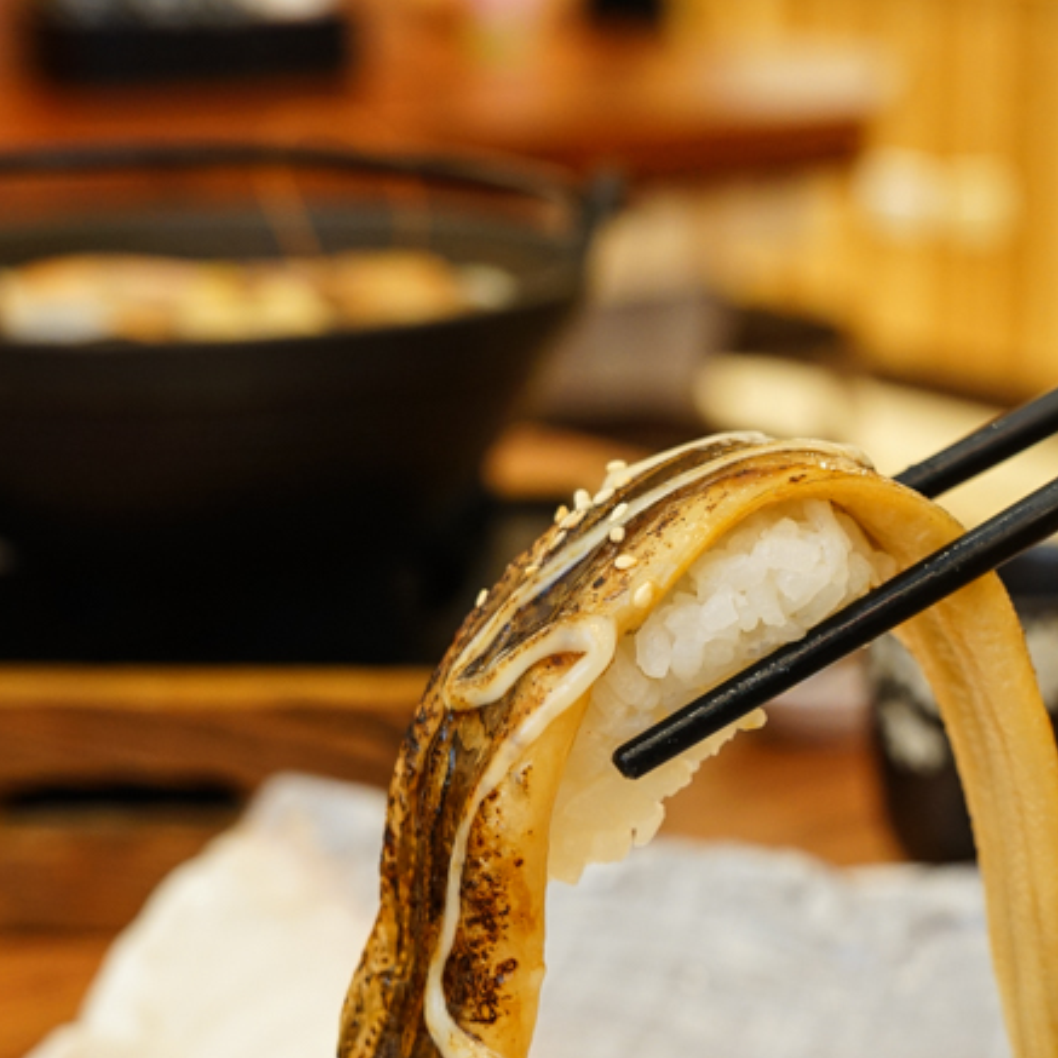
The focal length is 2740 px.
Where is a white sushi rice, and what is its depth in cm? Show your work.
Pixel: (696, 659)
Edges: (550, 872), (831, 509)
Apparent size = √((831 − 550)² + (872 − 509)²) = 459 px
Actual size ≈ 6.7 cm
Depth = focal length × actual size / apparent size = 2740 × 6.7 / 459 = 40.0 cm
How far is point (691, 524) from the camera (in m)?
0.39
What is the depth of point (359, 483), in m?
0.63
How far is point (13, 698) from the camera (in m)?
0.61
